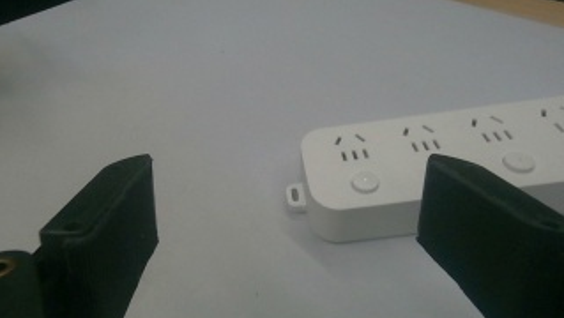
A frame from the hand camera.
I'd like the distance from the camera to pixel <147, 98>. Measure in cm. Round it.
34 cm
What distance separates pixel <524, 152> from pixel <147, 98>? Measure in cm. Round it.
29 cm
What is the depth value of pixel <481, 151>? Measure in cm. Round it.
23 cm
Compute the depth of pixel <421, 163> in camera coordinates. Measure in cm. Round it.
22 cm
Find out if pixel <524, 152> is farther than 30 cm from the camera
No
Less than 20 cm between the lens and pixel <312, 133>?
No
